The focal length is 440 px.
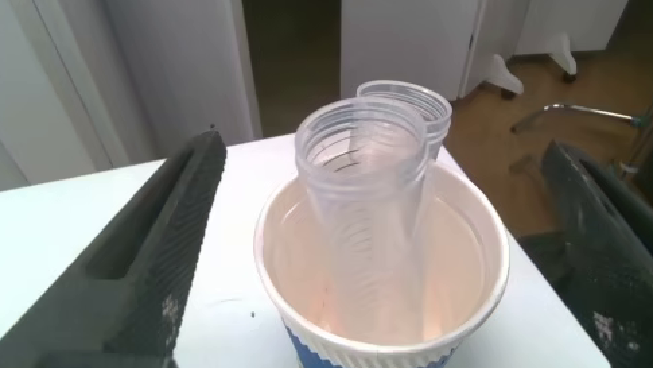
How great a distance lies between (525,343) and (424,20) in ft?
3.857

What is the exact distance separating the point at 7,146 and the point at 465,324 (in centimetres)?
104.7

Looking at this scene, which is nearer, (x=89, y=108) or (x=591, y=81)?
(x=89, y=108)

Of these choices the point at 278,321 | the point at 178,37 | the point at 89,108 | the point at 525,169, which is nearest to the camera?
the point at 278,321

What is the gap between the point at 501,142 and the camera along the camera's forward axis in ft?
4.396

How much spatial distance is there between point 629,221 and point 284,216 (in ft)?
0.325

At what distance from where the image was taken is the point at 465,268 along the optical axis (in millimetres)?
133

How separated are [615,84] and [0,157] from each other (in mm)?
1887

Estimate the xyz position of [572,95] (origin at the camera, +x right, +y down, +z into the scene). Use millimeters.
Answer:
(880, -317, 1501)

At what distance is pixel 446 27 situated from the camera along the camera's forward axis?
4.071ft

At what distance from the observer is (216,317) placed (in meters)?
0.211

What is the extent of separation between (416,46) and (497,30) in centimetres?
29.5

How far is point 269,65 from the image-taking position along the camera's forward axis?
1723 mm

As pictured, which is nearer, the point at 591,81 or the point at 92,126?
the point at 92,126

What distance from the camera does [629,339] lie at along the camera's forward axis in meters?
0.082

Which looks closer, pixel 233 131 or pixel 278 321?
pixel 278 321

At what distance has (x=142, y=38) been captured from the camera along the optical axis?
928 millimetres

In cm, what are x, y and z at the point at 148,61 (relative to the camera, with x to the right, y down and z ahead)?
(-39.0, -27.0, 97.0)

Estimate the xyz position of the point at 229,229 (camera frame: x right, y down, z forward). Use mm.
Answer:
(-53, 25, 247)

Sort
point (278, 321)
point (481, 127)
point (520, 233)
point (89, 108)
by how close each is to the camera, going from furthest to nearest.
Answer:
point (481, 127) → point (520, 233) → point (89, 108) → point (278, 321)

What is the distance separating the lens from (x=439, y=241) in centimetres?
14.0

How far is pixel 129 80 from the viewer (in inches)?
40.89

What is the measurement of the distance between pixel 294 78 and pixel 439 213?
5.171 feet
